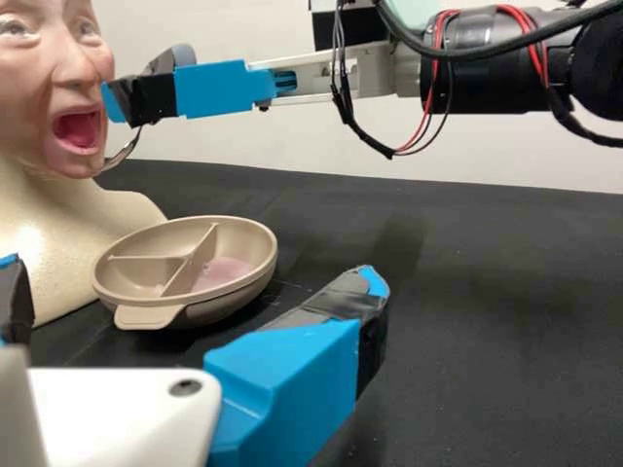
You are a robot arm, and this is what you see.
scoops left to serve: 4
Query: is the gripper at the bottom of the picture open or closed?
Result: the gripper is open.
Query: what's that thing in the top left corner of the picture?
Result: a mannequin head with its mouth open
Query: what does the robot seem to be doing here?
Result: it looks like a robot arm is feeding a mannequin head.
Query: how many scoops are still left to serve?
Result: 4 scoops
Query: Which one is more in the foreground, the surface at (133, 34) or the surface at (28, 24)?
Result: the surface at (28, 24)
